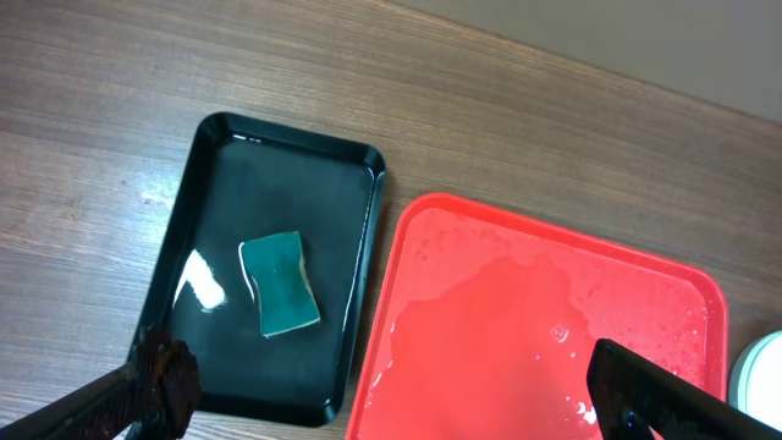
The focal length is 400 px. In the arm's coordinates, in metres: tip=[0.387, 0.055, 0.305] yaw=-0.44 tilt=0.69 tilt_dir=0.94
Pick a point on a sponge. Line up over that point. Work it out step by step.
Sponge: pixel (270, 254)
Spot straight below the gripper: (341, 319)
Error right in the picture ≈ -0.067 m
Error up in the picture ≈ 0.059 m
Picture right, in the arm's axes = (cos(yaw), sin(yaw)) = (cos(-0.44), sin(-0.44)) = (0.905, -0.426)
Picture up, in the arm's axes = (-sin(yaw), cos(yaw)) = (0.426, 0.905)
Move = error right × picture right + error up × picture up = -0.067 × (0.905, -0.426) + 0.059 × (0.426, 0.905) = (-0.036, 0.082) m
Target = tip + move = (0.387, 0.055) + (-0.036, 0.082) = (0.351, 0.137) m
Distance to move = √((-0.036)² + 0.082²) = 0.090 m
Already lined up (within 0.02 m)? 0.090 ≥ 0.02, so no
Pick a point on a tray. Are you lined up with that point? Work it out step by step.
Tray: pixel (277, 179)
Spot straight below the gripper: (341, 319)
Error right in the picture ≈ -0.070 m
Error up in the picture ≈ 0.143 m
Picture right, in the arm's axes = (cos(yaw), sin(yaw)) = (cos(-0.44), sin(-0.44)) = (0.905, -0.426)
Picture up, in the arm's axes = (-sin(yaw), cos(yaw)) = (0.426, 0.905)
Move = error right × picture right + error up × picture up = -0.070 × (0.905, -0.426) + 0.143 × (0.426, 0.905) = (-0.002, 0.159) m
Target = tip + move = (0.387, 0.055) + (-0.002, 0.159) = (0.385, 0.214) m
Distance to move = √((-0.002)² + 0.159²) = 0.159 m
Lined up (within 0.02 m)? 0.159 ≥ 0.02, so no
